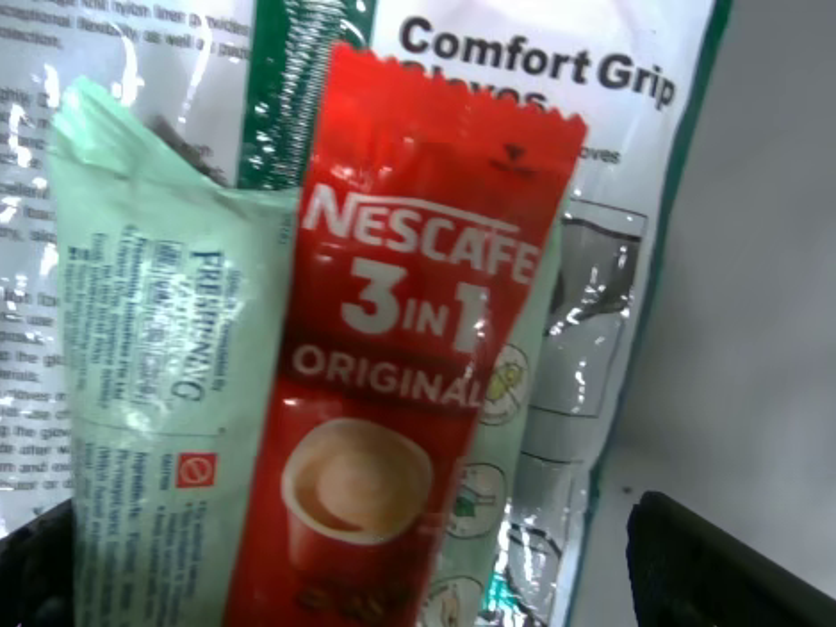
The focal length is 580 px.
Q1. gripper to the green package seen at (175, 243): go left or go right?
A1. Left

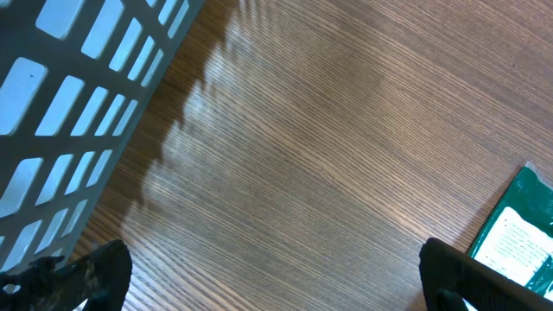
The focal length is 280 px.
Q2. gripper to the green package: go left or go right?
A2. Right

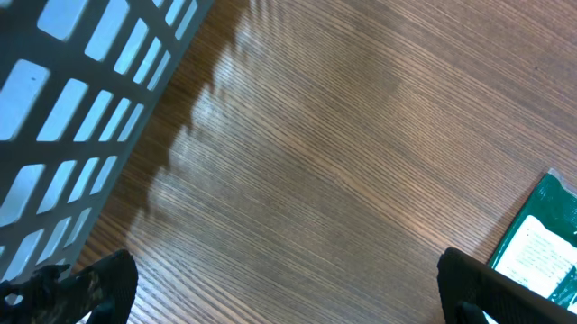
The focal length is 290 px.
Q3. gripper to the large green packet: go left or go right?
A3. Right

